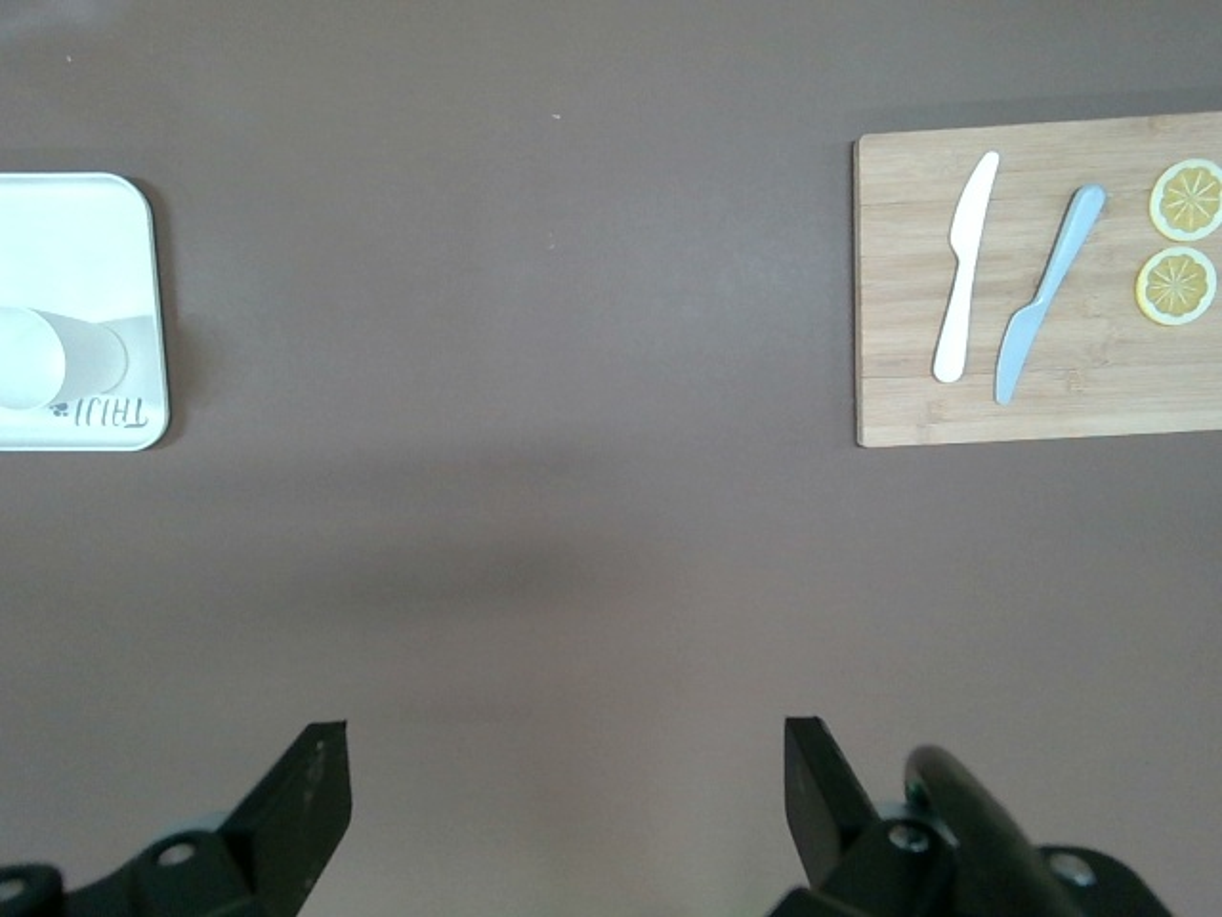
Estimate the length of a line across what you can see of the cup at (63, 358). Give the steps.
Physical size: about 6.2 cm
Edge pixels: (63, 318), (63, 400)
Size in pixels = 400 - 318 = 82 px
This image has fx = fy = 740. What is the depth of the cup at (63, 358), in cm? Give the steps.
Depth = focal length * physical size / size in pixels = 740 * 6.2 / 82 = 56.0 cm
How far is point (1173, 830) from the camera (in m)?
0.638
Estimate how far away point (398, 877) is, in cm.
66.6
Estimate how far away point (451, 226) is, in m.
0.584
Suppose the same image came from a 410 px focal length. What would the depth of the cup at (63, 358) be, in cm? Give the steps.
Depth = focal length * physical size / size in pixels = 410 * 6.2 / 82 = 31.0 cm
